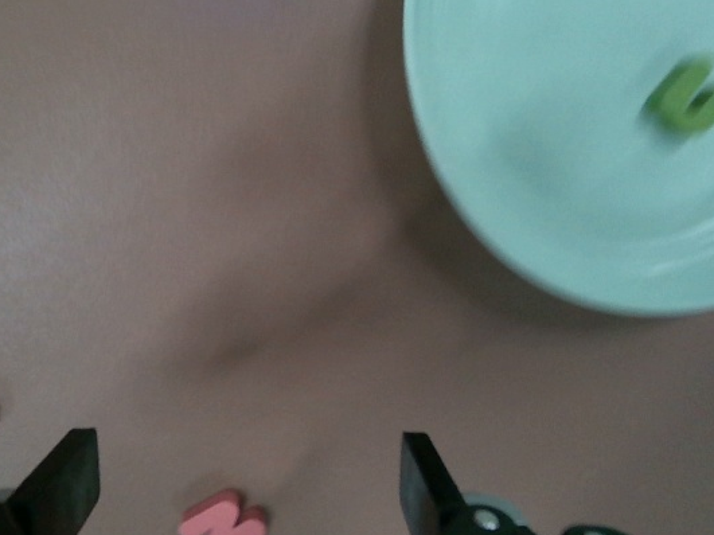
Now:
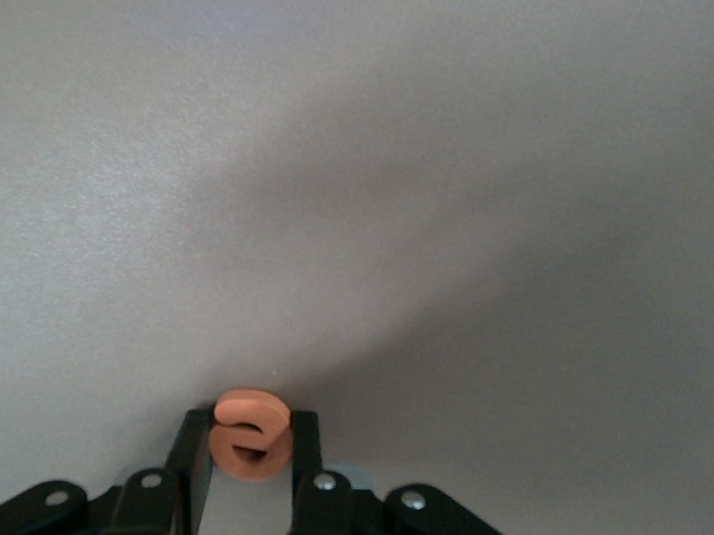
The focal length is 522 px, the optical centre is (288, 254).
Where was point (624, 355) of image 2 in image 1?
[219, 299]
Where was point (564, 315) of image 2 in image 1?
[166, 278]
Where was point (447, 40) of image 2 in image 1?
[16, 93]
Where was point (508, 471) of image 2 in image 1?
[163, 402]
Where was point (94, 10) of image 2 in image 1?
out of view
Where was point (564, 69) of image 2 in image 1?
[109, 97]
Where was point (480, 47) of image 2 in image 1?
[42, 93]
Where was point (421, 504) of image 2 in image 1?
on the gripper
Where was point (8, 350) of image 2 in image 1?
out of view
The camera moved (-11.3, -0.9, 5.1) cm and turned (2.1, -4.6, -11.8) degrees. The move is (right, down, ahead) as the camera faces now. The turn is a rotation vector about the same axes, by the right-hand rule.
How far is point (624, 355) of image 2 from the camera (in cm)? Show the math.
Match in image 1: (219, 299)
Lens distortion: small
With the camera's turn undone = (219, 299) rotated by (-2.1, 4.6, 11.8) degrees = (251, 307)
Shift in x = 251 - 624 = -373 px
Pixels from centre = 251 - 288 = -37 px
Depth = (focal length * move right - pixels from centre * move ahead) / shift = (522 * (-11.3) - (-37) * 5.1) / (-373) = (-5898.6 - (-188.7)) / (-373) = -5709.9 / (-373) = 15.3 cm
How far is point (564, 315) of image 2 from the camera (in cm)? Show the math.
Match in image 1: (166, 278)
Lens distortion: small
With the camera's turn undone = (166, 278) rotated by (-2.1, 4.6, 11.8) degrees = (205, 276)
Shift in x = 205 - 564 = -359 px
Pixels from centre = 205 - 288 = -83 px
Depth = (focal length * move right - pixels from centre * move ahead) / shift = (522 * (-11.3) - (-83) * 5.1) / (-359) = (-5898.6 - (-423.3)) / (-359) = -5475.3 / (-359) = 15.3 cm
